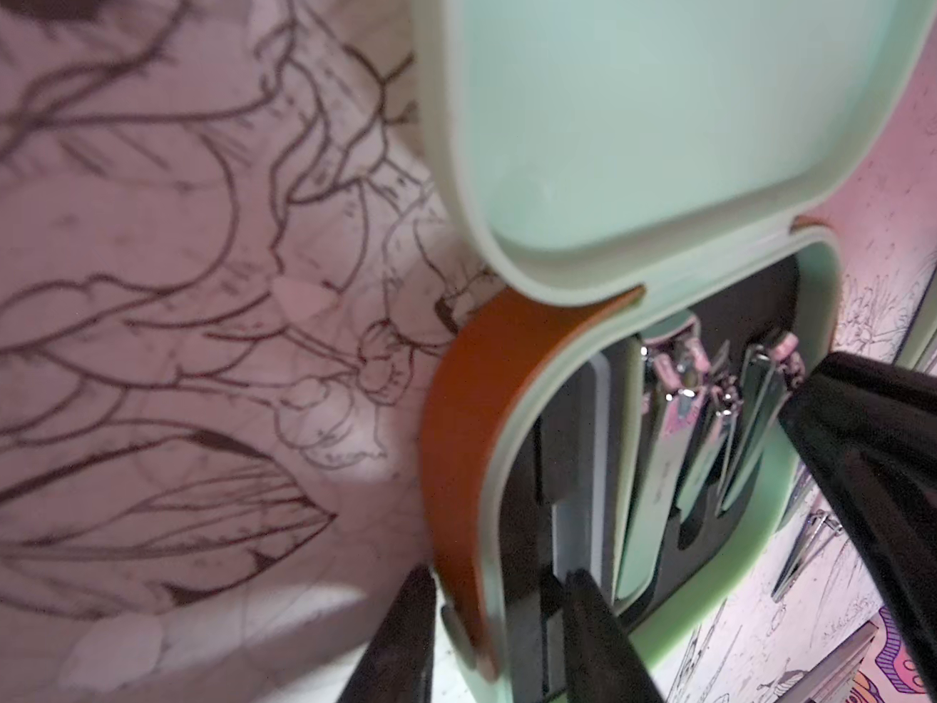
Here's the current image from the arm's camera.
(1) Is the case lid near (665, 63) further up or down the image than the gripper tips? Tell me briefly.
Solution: In the image, the case lid near (665, 63) appears further up.
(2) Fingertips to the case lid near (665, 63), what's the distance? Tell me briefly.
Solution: approx 9.1 cm
